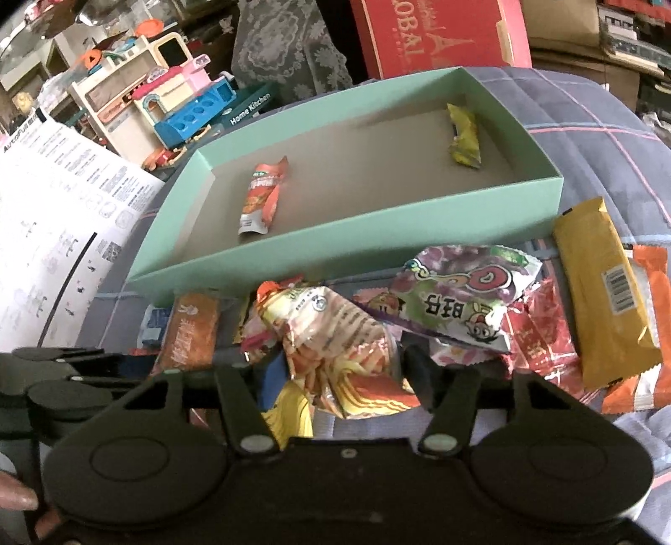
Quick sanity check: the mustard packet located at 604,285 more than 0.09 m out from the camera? yes
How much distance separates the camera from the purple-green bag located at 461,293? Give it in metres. I'd say 0.150 m.
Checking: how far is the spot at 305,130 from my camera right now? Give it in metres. Roughly 0.377 m from the viewpoint.
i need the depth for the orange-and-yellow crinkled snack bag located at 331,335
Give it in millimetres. Estimated at 130 mm.
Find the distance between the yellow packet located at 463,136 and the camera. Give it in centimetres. 25.5 cm, roughly.
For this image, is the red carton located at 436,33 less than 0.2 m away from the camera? no
